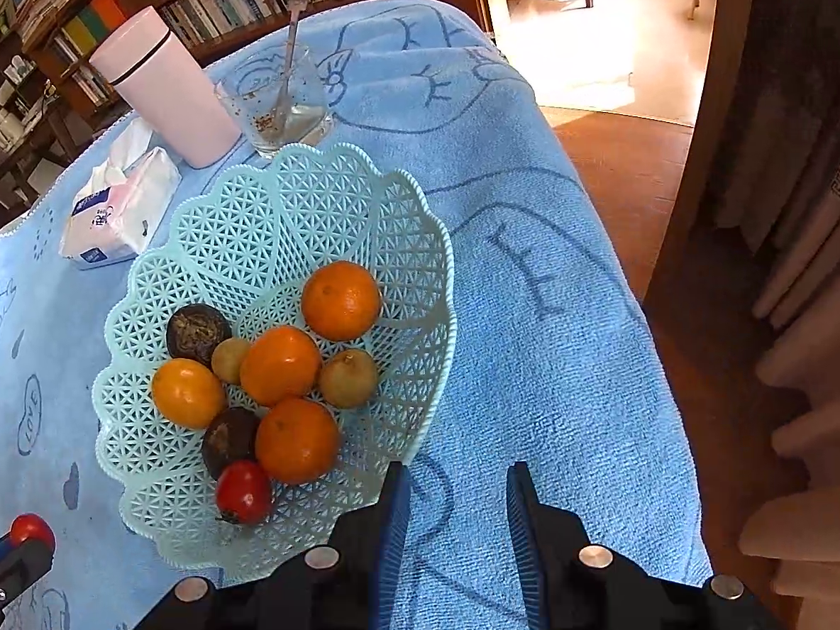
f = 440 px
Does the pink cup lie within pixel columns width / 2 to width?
no
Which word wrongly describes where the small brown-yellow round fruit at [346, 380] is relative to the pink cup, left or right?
left
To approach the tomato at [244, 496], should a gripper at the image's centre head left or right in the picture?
left
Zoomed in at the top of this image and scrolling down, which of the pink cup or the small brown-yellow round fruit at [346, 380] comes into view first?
the pink cup
